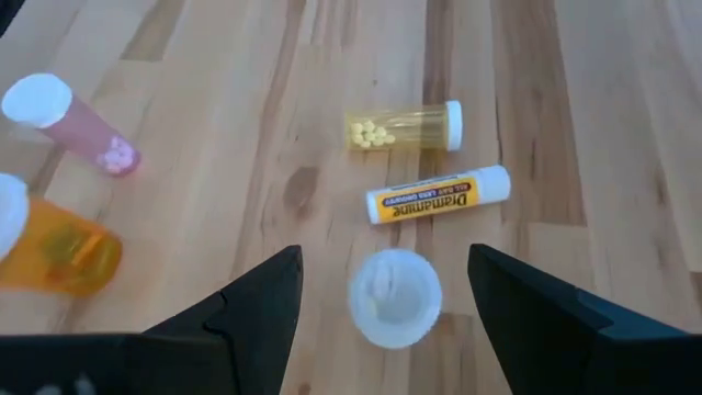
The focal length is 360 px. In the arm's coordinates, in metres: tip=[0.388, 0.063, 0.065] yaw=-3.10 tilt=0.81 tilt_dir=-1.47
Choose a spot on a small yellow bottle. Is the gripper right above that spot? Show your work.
Small yellow bottle: at (425, 126)
Spot straight below the gripper: (392, 268)
Offset right in the image: about 0.024 m
Offset up in the image: about 0.095 m
Image right, in the arm's axes = (cos(yaw), sin(yaw)) = (cos(-3.10), sin(-3.10)) = (-0.999, -0.042)
Image up, in the arm's axes = (-sin(yaw), cos(yaw)) = (0.042, -0.999)
Move = offset right * image right + offset up * image up = 0.024 * (-0.999, -0.042) + 0.095 * (0.042, -0.999) = (-0.020, -0.096) m
Target = tip + move = (0.388, 0.063) + (-0.020, -0.096) = (0.368, -0.033) m
Distance to move = sqrt((-0.020)^2 + (-0.096)^2) = 0.098 m
Lined up (within 0.02 m)? 0.098 >= 0.02, so no
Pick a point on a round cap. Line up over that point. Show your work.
Round cap: at (37, 99)
Spot straight below the gripper: (392, 268)
Offset right in the image: about -0.158 m
Offset up in the image: about 0.080 m
Image right, in the arm's axes = (cos(yaw), sin(yaw)) = (cos(-3.10), sin(-3.10)) = (-0.999, -0.042)
Image up, in the arm's axes = (-sin(yaw), cos(yaw)) = (0.042, -0.999)
Move = offset right * image right + offset up * image up = -0.158 * (-0.999, -0.042) + 0.080 * (0.042, -0.999) = (0.161, -0.073) m
Target = tip + move = (0.388, 0.063) + (0.161, -0.073) = (0.549, -0.010) m
Distance to move = sqrt(0.161^2 + (-0.073)^2) = 0.177 m
Lined up to begin with (within 0.02 m)? 0.177 >= 0.02, so no
